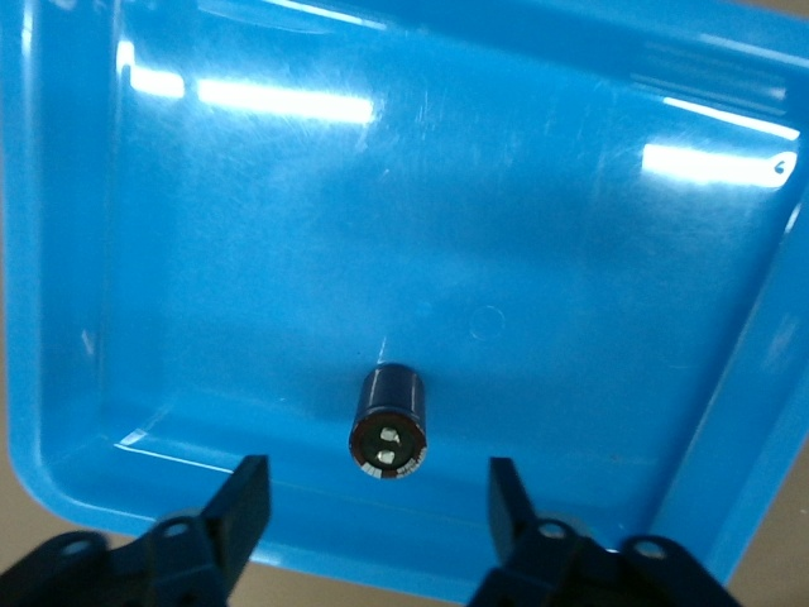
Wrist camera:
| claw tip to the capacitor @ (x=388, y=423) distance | 3.2 cm |
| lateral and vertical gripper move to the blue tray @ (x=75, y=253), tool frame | 12.8 cm to the left, then 8.2 cm up |
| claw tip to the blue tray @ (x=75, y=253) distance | 15.8 cm |
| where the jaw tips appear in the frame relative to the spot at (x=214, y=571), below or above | above |
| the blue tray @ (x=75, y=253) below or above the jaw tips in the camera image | above |
